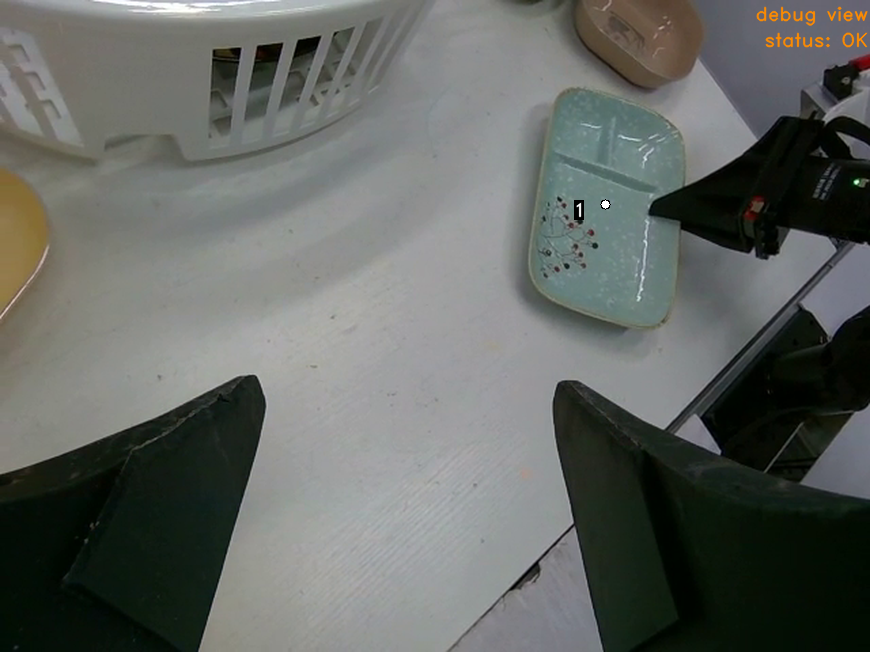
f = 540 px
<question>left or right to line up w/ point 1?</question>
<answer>right</answer>
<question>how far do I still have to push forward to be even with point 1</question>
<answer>roughly 31.0 cm</answer>
